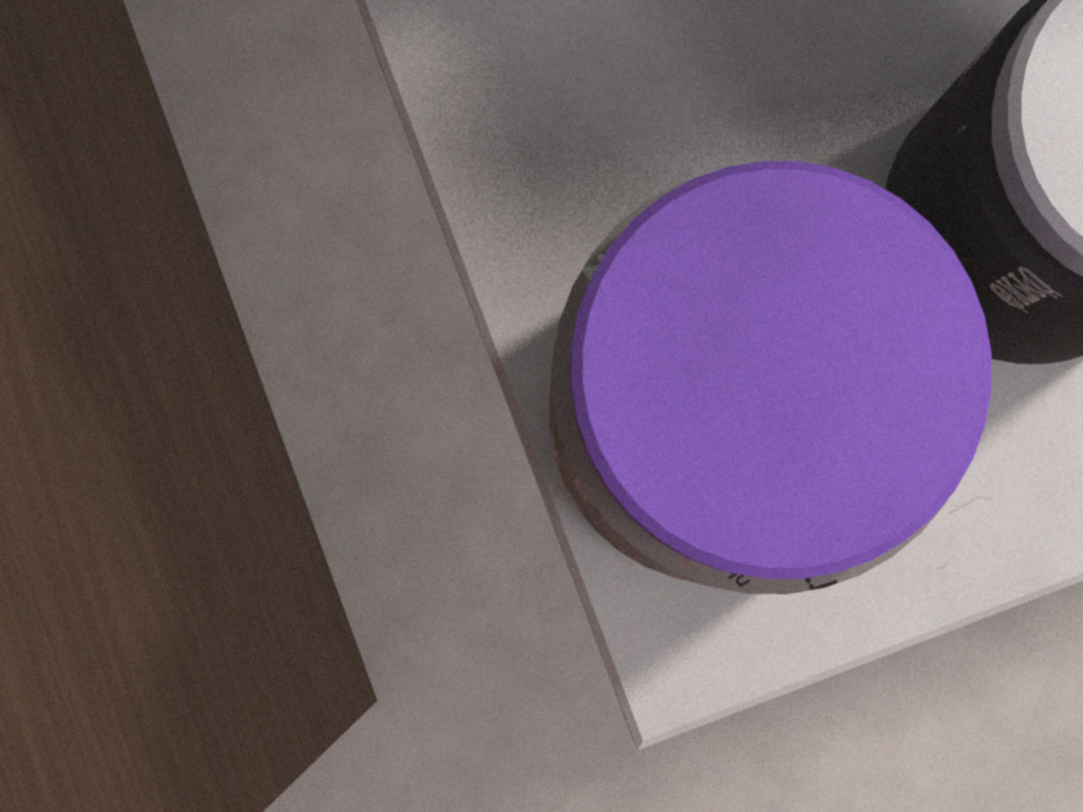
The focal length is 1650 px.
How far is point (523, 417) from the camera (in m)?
0.412
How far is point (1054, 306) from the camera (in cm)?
33.6
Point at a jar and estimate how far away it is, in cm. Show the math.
Location: (768, 379)
Endpoints: (556, 336), (985, 417)
Apparent size = √((985 - 556)² + (417 - 336)²) = 437 px
Physical size ≈ 8.0 cm
Depth = focal length · physical size / apparent size = 1650 · 8.0 / 437 = 30.2 cm
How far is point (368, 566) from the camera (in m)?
1.224
